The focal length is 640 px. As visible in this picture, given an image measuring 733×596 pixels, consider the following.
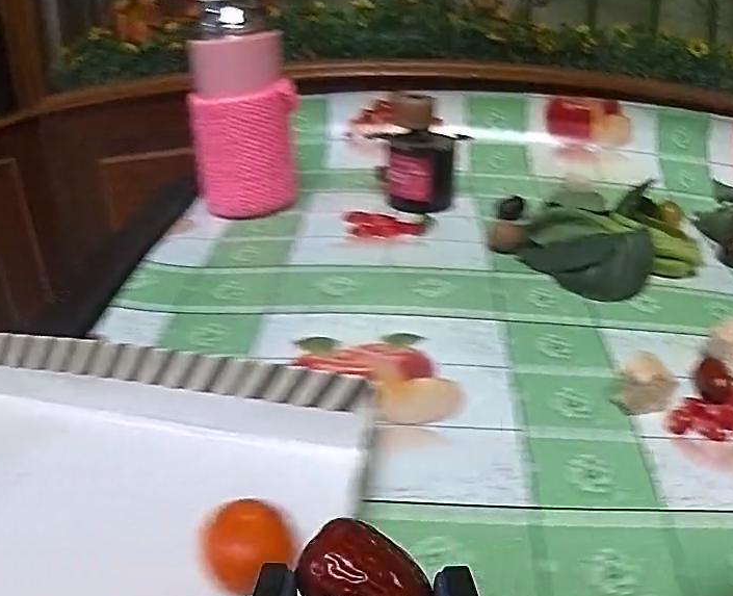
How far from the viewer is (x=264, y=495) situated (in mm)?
242

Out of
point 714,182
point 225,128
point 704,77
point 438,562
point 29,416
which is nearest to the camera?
point 438,562

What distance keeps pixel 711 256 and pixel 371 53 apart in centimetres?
99.3

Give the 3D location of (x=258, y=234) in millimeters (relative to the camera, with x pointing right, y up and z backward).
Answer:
(-80, 49, -478)

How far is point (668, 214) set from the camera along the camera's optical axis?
494 mm

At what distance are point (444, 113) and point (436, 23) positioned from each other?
0.782m

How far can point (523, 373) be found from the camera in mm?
320

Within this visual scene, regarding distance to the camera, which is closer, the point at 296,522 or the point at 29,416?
the point at 296,522

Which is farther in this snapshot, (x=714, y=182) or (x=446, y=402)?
(x=714, y=182)

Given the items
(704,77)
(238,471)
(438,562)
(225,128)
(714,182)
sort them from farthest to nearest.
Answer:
(704,77) → (714,182) → (225,128) → (238,471) → (438,562)

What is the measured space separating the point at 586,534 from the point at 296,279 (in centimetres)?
24.8

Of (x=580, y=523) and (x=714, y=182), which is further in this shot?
(x=714, y=182)

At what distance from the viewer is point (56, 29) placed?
1241 millimetres

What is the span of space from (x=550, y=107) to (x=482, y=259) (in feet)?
0.853

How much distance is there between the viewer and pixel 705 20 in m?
1.254

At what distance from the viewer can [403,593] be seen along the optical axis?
0.108 m

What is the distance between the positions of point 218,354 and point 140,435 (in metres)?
0.081

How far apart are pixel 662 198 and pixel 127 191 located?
44.85 inches

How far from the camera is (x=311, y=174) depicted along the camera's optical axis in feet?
1.962

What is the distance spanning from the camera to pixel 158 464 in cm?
25.3

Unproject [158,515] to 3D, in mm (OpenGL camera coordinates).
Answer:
(-81, -82, -229)

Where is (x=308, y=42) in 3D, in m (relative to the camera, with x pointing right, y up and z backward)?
(-0.118, 0.543, -1.271)

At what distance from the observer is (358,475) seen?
0.252 meters
